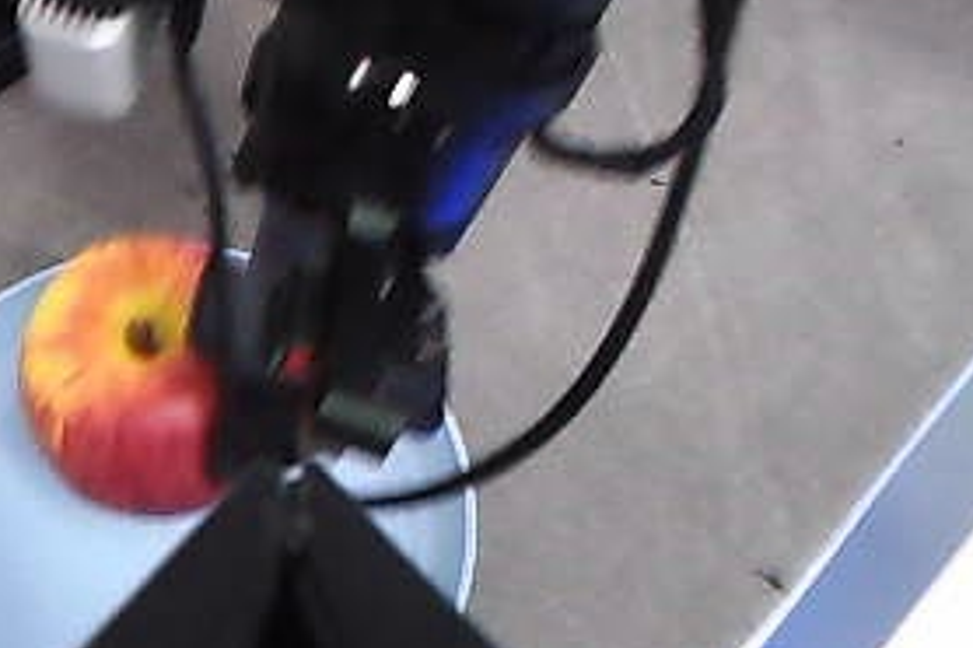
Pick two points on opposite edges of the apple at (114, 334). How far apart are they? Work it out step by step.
True size ≈ 9.0 cm
Endpoints: (111, 240), (121, 509)
Size in pixels = √((121 − 111)² + (509 − 240)²) = 269 px
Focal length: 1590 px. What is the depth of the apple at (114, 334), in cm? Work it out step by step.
Distance = focal length × true size / size in pixels = 1590 × 9.0 / 269 = 53.2 cm
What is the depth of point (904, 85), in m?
0.653
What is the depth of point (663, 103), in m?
0.644
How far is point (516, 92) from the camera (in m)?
0.340
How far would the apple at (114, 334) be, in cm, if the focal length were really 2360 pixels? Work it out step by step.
Distance = focal length × true size / size in pixels = 2360 × 9.0 / 269 = 79.0 cm
